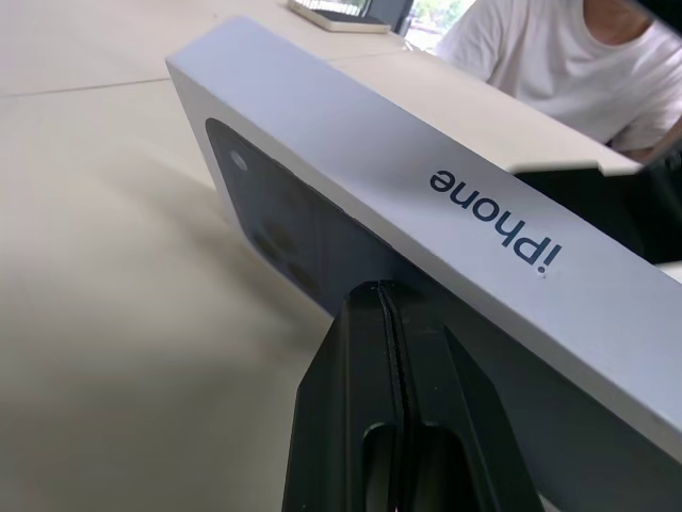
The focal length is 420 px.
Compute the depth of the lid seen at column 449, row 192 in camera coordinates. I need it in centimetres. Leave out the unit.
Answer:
9
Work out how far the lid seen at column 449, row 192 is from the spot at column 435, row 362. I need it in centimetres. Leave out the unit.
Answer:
3
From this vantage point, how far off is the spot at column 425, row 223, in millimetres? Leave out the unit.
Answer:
83
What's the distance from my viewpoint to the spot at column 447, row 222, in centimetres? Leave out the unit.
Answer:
8
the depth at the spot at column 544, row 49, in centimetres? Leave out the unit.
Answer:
79
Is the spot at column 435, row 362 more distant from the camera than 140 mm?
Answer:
nope
